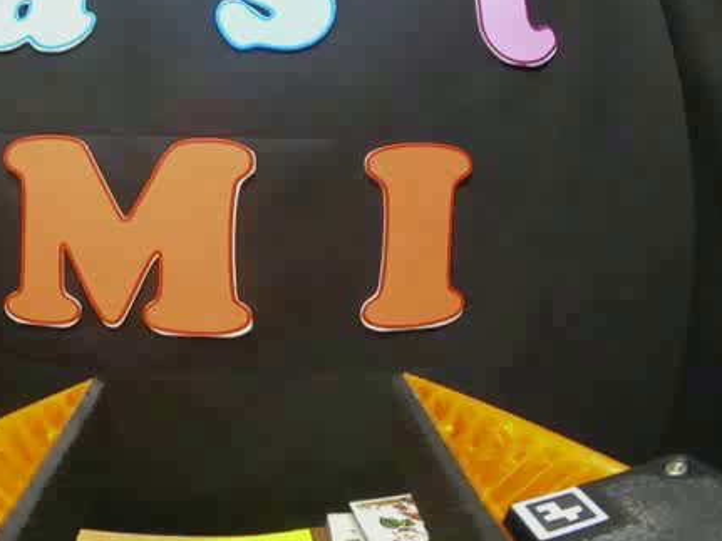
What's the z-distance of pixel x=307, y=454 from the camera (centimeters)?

78.0 centimeters

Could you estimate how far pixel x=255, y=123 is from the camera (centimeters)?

72.5 centimeters

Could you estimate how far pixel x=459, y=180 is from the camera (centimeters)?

79.7 centimeters

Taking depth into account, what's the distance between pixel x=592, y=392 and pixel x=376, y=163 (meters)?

0.590 meters

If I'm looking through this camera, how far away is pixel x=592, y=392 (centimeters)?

88.7 centimeters

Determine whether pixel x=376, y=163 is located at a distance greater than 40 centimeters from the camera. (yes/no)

yes

